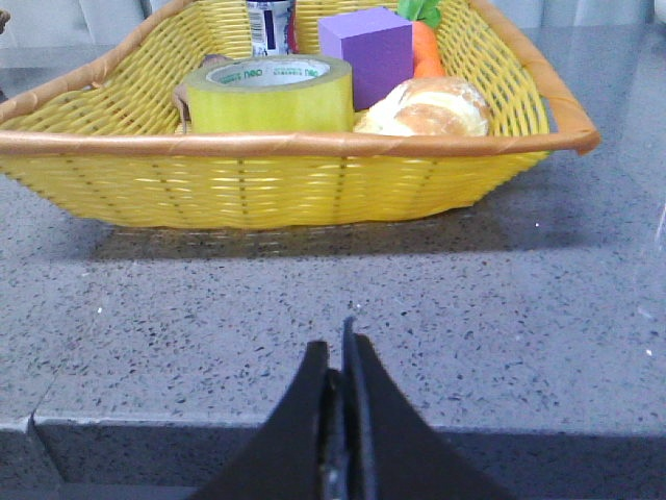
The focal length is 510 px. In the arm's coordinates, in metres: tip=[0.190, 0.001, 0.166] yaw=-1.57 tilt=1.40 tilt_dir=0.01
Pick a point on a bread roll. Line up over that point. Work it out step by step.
Bread roll: at (440, 104)
Going straight down, the gripper lands: below the image
Offset right in the image ≈ 0.059 m
Offset up in the image ≈ 0.203 m
Image right, in the arm's axes = (cos(yaw), sin(yaw)) = (cos(-1.57), sin(-1.57)) = (0.001, -1.000)
Image up, in the arm's axes = (-sin(yaw), cos(yaw)) = (1.000, 0.001)
Move = offset right * image right + offset up * image up = 0.059 * (0.001, -1.000) + 0.203 * (1.000, 0.001) = (0.203, -0.059) m
Goal = tip + move = (0.190, 0.001) + (0.203, -0.059) = (0.393, -0.058) m
Length of the move = sqrt(0.203^2 + (-0.059)^2) = 0.211 m
Already lined up (within 0.02 m)? 0.211 >= 0.02, so no
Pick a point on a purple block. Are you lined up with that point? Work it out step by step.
Purple block: at (370, 39)
Going straight down, the gripper lands: below the image
Offset right in the image ≈ 0.029 m
Offset up in the image ≈ 0.329 m
Image right, in the arm's axes = (cos(yaw), sin(yaw)) = (cos(-1.57), sin(-1.57)) = (0.001, -1.000)
Image up, in the arm's axes = (-sin(yaw), cos(yaw)) = (1.000, 0.001)
Move = offset right * image right + offset up * image up = 0.029 * (0.001, -1.000) + 0.329 * (1.000, 0.001) = (0.329, -0.029) m
Goal = tip + move = (0.190, 0.001) + (0.329, -0.029) = (0.519, -0.028) m
Length of the move = sqrt(0.329^2 + (-0.029)^2) = 0.330 m
Lined up (within 0.02 m)? 0.330 >= 0.02, so no
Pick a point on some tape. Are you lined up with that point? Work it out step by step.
Tape: at (295, 93)
Going straight down, the gripper lands: below the image
Offset right in the image ≈ -0.023 m
Offset up in the image ≈ 0.217 m
Image right, in the arm's axes = (cos(yaw), sin(yaw)) = (cos(-1.57), sin(-1.57)) = (0.001, -1.000)
Image up, in the arm's axes = (-sin(yaw), cos(yaw)) = (1.000, 0.001)
Move = offset right * image right + offset up * image up = -0.023 * (0.001, -1.000) + 0.217 * (1.000, 0.001) = (0.217, 0.023) m
Goal = tip + move = (0.190, 0.001) + (0.217, 0.023) = (0.407, 0.024) m
Length of the move = sqrt(0.217^2 + 0.023^2) = 0.218 m
Lined up (within 0.02 m)? 0.218 >= 0.02, so no
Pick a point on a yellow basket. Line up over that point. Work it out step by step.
Yellow basket: at (88, 140)
Going straight down, the gripper lands: below the image
Offset right in the image ≈ -0.111 m
Offset up in the image ≈ 0.140 m
Image right, in the arm's axes = (cos(yaw), sin(yaw)) = (cos(-1.57), sin(-1.57)) = (0.001, -1.000)
Image up, in the arm's axes = (-sin(yaw), cos(yaw)) = (1.000, 0.001)
Move = offset right * image right + offset up * image up = -0.111 * (0.001, -1.000) + 0.140 * (1.000, 0.001) = (0.140, 0.111) m
Goal = tip + move = (0.190, 0.001) + (0.140, 0.111) = (0.330, 0.112) m
Length of the move = sqrt(0.140^2 + 0.111^2) = 0.179 m
Already lined up (within 0.02 m)? 0.179 >= 0.02, so no
